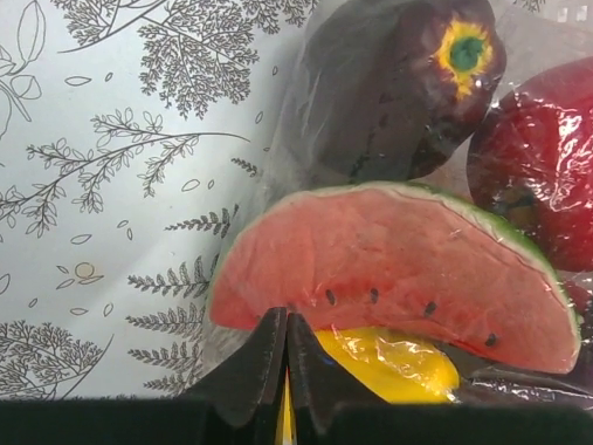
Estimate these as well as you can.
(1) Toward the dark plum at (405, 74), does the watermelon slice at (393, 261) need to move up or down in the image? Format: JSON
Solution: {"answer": "up"}
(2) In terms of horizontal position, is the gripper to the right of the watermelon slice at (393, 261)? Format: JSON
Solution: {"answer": false}
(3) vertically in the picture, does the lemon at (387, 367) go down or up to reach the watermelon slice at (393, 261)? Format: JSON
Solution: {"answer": "up"}
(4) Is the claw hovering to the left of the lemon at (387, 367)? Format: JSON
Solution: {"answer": true}
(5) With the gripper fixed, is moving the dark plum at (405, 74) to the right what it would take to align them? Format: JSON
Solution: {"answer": false}
